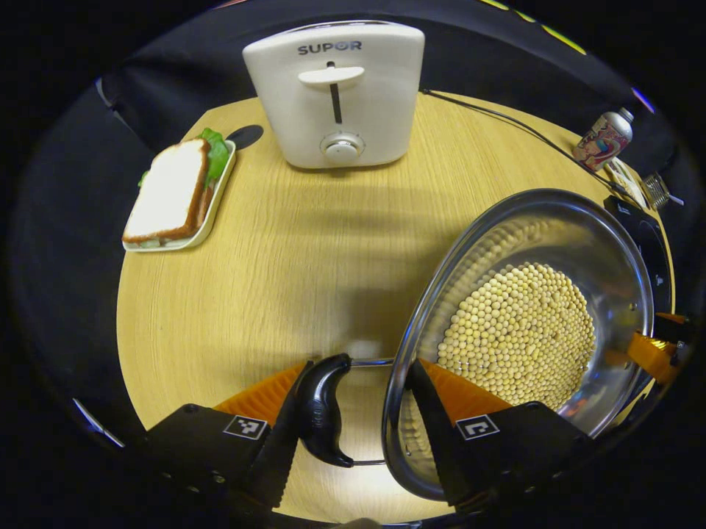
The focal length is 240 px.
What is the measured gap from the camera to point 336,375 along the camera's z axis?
0.119 meters

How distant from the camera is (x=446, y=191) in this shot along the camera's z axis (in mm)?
199

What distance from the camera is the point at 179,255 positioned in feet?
0.604

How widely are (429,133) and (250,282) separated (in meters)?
0.261

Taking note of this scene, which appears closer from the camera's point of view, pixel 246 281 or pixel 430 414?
pixel 430 414

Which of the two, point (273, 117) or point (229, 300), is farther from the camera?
point (229, 300)

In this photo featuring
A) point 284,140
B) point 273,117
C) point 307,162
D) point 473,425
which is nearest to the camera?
point 473,425

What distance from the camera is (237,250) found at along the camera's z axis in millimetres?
183

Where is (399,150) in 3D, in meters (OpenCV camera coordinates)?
(0.040, -0.115, 0.183)

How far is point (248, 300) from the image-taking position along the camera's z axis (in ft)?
0.557

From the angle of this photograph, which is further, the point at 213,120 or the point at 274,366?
the point at 213,120

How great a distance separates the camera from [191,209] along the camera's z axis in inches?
6.21

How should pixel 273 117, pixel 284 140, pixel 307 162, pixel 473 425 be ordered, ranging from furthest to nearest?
pixel 307 162
pixel 284 140
pixel 273 117
pixel 473 425

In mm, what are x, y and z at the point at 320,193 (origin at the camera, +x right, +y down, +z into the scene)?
(-30, -71, 199)

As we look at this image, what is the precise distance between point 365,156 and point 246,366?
21.4 cm

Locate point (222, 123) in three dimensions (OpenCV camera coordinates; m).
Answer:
(-0.202, -0.243, 0.254)

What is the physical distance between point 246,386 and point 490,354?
189 millimetres

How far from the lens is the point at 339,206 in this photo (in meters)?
0.195

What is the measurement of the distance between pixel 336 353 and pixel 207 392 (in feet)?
0.408

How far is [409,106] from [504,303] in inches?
7.36

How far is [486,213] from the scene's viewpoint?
0.099 meters

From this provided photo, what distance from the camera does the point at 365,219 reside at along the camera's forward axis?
190mm

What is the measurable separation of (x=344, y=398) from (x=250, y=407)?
85mm
